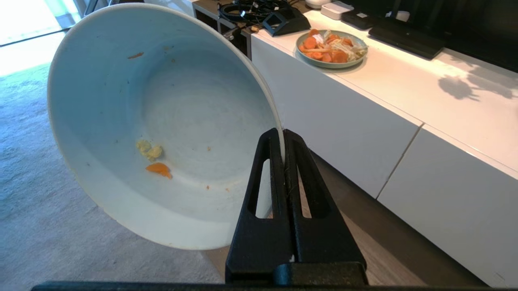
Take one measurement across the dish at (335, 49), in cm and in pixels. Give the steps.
Actual span ≈ 19.0 cm
Opposite edges: (296, 47), (367, 51)
Span in pixels = √((367 − 296)² + (51 − 47)²) = 71 px
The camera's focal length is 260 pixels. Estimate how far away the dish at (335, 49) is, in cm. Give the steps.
Distance from the camera = focal length × actual span ÷ span in pixels = 260 × 19.0 ÷ 71 = 69.6 cm
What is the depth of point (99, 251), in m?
0.783
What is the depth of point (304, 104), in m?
0.817
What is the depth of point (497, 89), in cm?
63.1
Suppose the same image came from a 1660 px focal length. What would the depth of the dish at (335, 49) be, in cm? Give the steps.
Distance from the camera = focal length × actual span ÷ span in pixels = 1660 × 19.0 ÷ 71 = 444.2 cm
